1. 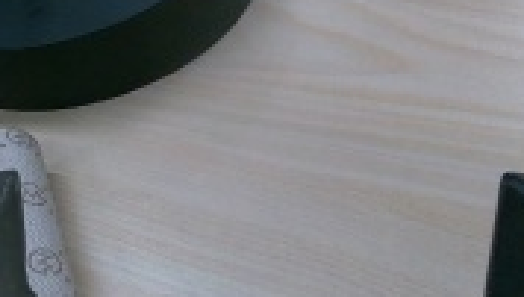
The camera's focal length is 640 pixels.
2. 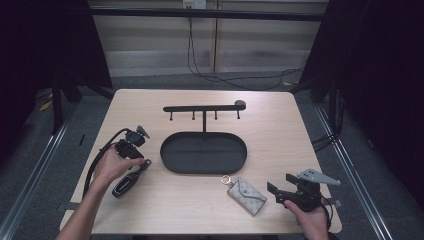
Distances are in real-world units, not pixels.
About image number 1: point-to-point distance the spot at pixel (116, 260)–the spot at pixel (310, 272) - 5.5 centimetres
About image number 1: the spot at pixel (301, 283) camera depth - 16.9 centimetres
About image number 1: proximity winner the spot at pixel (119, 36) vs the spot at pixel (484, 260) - The spot at pixel (484, 260)
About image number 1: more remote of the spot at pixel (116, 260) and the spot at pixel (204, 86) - The spot at pixel (204, 86)
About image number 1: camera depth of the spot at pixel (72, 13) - 25.2 centimetres
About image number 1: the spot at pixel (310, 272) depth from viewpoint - 17.1 centimetres
